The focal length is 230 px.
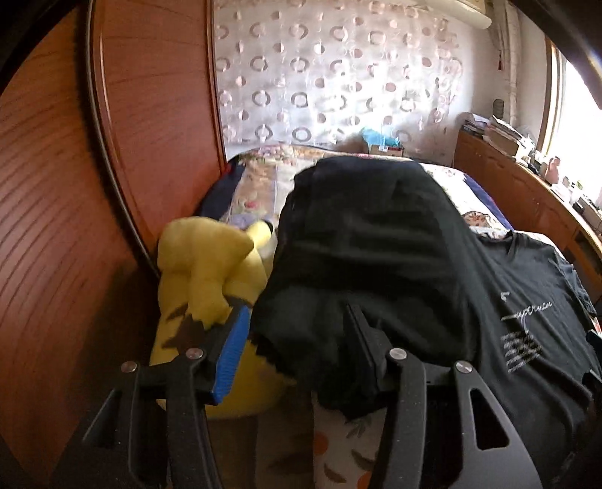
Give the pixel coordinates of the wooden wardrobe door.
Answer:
(75,188)

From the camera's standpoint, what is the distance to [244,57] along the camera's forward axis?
126.6cm

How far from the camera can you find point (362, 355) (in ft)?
0.25

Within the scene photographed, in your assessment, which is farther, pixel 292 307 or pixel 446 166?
pixel 446 166

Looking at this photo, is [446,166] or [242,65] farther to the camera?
[446,166]

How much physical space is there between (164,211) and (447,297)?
0.66m

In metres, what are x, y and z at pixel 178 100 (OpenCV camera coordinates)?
(-0.362, -0.475, 0.541)

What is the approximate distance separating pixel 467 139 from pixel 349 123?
44.38 inches

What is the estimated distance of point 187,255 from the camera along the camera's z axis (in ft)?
1.12

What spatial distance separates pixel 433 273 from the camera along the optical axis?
133 mm

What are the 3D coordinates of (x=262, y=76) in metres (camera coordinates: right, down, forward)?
(-0.249, -1.347, 1.394)

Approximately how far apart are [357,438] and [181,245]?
1.152 feet

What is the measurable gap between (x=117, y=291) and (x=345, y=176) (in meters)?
0.50

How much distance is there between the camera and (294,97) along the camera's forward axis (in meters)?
1.53

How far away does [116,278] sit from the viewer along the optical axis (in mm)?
395

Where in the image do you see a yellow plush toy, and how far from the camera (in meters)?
(211,271), 0.326 meters

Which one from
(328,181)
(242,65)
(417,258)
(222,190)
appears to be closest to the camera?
(417,258)

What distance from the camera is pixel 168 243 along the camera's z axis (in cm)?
35.6

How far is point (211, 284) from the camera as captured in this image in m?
0.31
